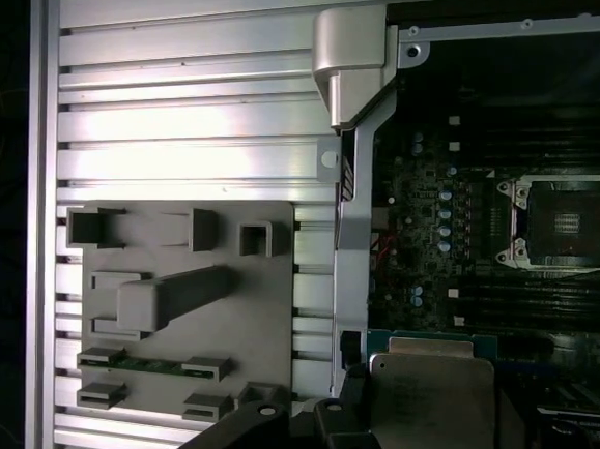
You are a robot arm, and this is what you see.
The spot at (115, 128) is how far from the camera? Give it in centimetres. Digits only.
40.9
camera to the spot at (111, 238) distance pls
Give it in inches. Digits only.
15.9
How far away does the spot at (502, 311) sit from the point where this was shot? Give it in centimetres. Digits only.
31.9
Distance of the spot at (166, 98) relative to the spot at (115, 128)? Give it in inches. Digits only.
2.4
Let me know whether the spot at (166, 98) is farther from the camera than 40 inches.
no
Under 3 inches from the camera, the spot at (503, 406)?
no
